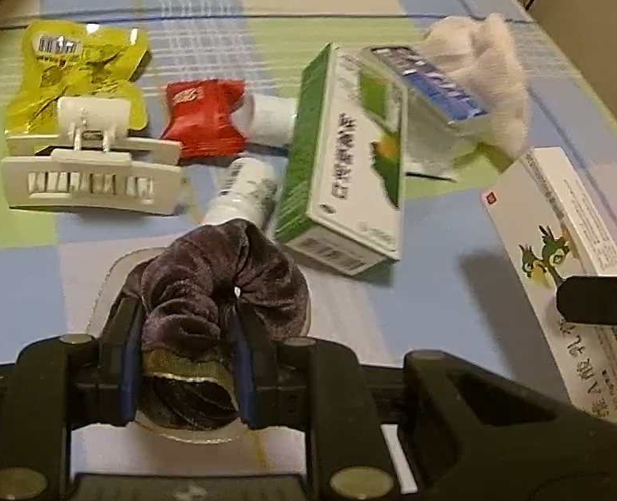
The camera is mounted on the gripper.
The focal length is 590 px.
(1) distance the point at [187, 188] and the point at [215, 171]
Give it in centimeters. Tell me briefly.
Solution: Straight line: 2.0 centimetres.
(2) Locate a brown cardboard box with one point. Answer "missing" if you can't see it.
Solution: missing
